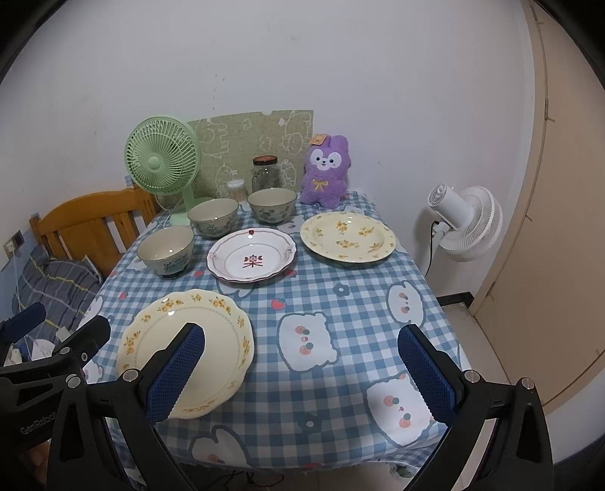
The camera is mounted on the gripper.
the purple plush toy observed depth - 24 inches
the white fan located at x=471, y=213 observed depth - 24 inches
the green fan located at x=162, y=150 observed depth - 17 inches
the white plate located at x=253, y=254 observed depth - 19 inches
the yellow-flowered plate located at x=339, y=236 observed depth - 21 inches
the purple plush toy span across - 5 inches
